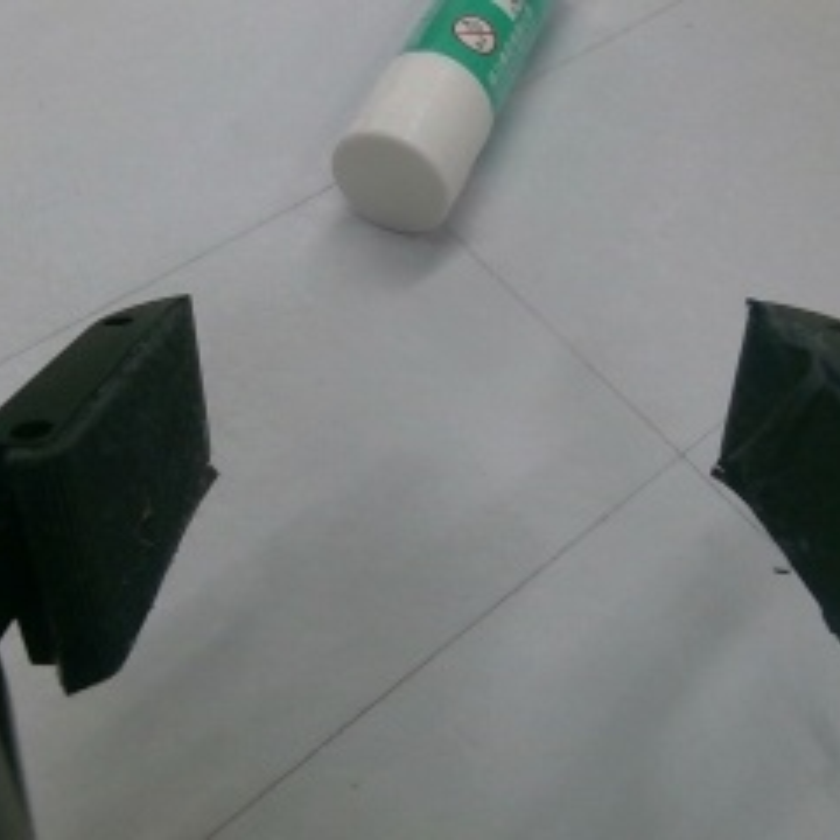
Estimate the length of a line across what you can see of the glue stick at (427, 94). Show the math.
Physical span ≈ 2.4 cm
Opposite edges: (386, 73), (491, 128)
Apparent span = √((491 − 386)² + (128 − 73)²) = 119 px
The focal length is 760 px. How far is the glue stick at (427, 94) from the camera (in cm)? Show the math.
Depth = focal length × physical span / apparent span = 760 × 2.4 / 119 = 15.3 cm
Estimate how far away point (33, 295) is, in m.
0.153
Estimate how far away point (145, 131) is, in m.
0.176
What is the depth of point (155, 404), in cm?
9.2
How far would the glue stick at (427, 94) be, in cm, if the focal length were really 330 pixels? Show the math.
Depth = focal length × physical span / apparent span = 330 × 2.4 / 119 = 6.7 cm
